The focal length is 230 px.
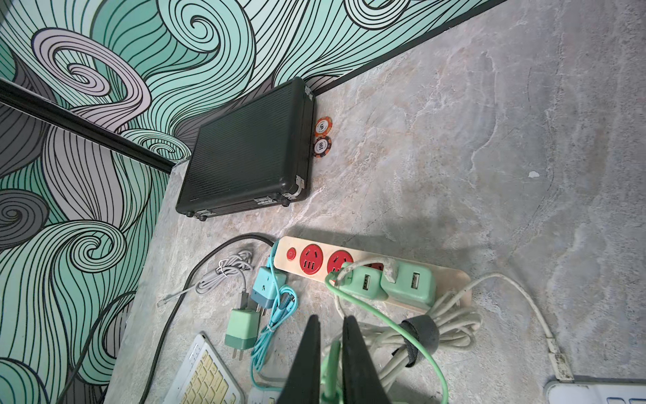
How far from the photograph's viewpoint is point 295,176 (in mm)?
348

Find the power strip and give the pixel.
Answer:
[450,278]

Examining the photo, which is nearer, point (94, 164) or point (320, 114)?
point (320, 114)

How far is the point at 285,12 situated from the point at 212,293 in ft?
1.565

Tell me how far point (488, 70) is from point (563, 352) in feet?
1.007

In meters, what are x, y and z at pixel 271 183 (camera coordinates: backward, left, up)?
(-0.341, 0.085, 0.023)

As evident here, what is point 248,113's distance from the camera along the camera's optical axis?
446mm

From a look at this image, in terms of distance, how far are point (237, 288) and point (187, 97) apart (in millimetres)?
428

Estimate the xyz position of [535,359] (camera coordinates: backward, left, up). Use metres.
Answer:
(-0.195, -0.178, -0.129)

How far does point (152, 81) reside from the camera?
491 millimetres

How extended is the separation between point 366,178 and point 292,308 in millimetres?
201

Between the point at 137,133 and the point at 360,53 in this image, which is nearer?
the point at 360,53

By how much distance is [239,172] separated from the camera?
1.285ft

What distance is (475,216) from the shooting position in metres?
0.255

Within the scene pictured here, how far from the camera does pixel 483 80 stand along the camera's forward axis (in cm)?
30.4

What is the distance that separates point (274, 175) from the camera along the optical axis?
34.2 centimetres

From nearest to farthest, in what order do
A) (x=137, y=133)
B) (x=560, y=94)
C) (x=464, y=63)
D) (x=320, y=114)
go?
(x=560, y=94) → (x=464, y=63) → (x=320, y=114) → (x=137, y=133)

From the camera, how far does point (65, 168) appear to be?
1.765ft
